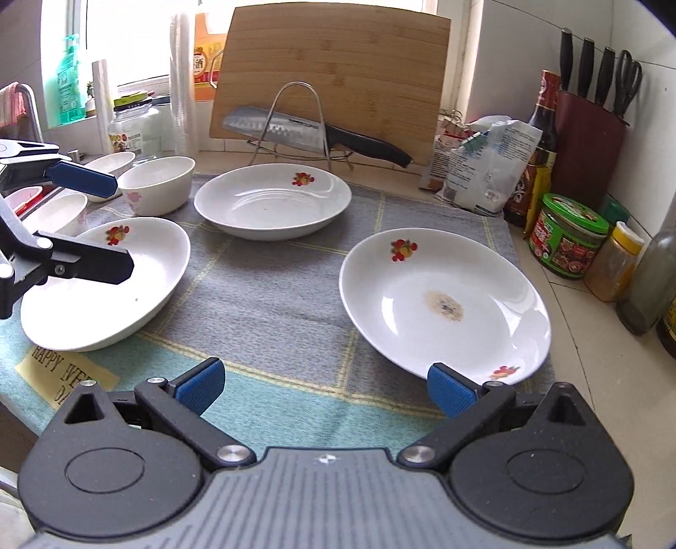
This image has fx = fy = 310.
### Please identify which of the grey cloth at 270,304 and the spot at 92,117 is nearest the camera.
grey cloth at 270,304

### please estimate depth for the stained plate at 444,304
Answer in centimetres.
26.1

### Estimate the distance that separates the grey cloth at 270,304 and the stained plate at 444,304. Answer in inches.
5.9

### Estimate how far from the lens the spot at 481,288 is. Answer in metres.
0.274

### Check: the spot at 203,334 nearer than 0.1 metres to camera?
no

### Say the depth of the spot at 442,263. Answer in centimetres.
28.9

